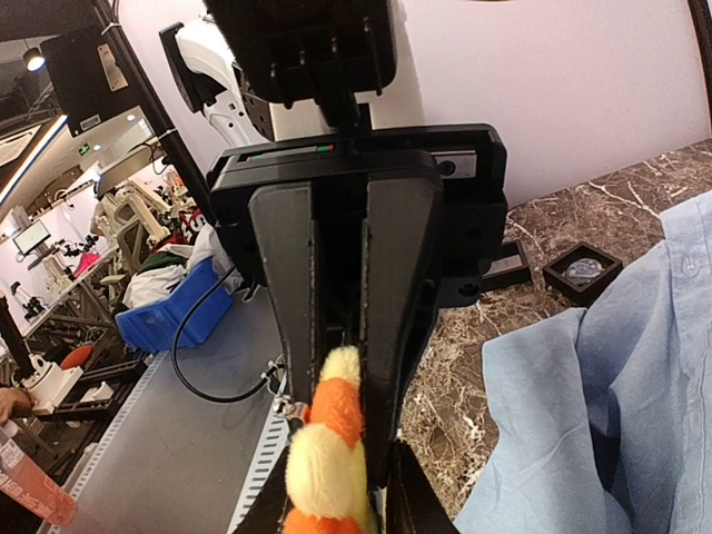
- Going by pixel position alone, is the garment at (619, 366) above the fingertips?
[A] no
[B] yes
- [B]
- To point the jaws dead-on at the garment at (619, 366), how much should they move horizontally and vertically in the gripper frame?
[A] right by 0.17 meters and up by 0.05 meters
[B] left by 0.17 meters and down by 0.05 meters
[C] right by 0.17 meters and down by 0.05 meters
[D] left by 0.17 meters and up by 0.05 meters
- [C]
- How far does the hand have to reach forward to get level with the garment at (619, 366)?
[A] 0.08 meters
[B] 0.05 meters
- [A]
